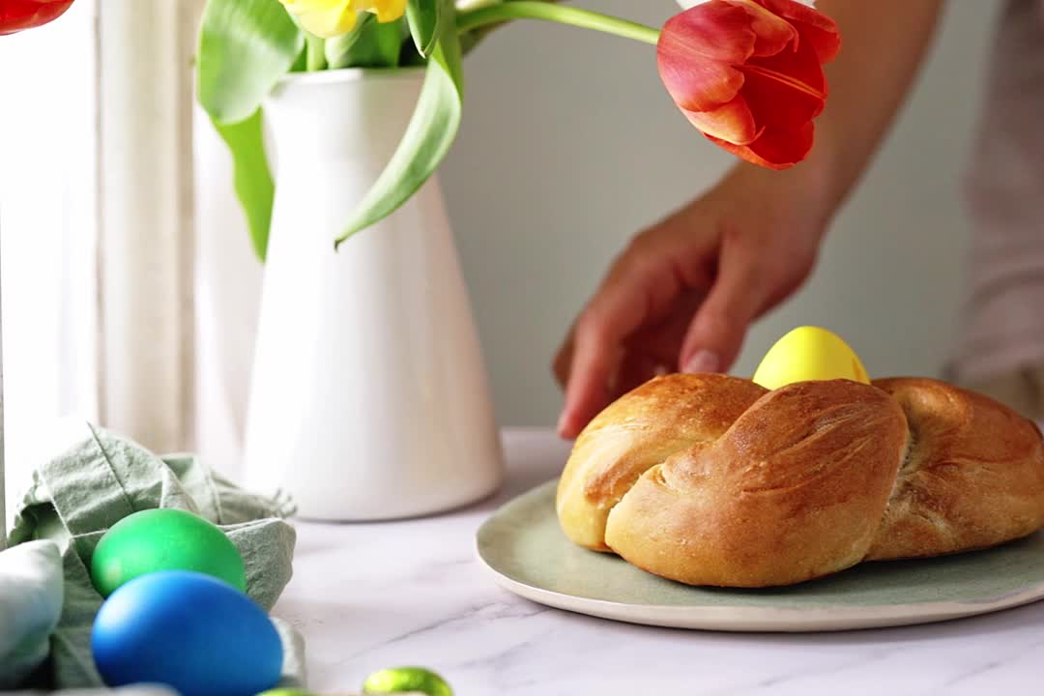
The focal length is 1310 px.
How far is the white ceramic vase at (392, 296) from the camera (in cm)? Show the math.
Endpoints: (375, 71), (372, 520)
Real size ≈ 23.3 cm
Size in pixels = sqrt((375 - 372)^2 + (520 - 71)^2) = 449 px
Distance from the camera = focal length * real size / size in pixels = 1310 * 23.3 / 449 = 68.0 cm
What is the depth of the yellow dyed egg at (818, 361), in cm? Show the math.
Endpoints: (751, 378), (866, 371)
Real size ≈ 5.7 cm
Size in pixels = sqrt((866 - 751)^2 + (378 - 371)^2) = 115 px
Distance from the camera = focal length * real size / size in pixels = 1310 * 5.7 / 115 = 64.9 cm
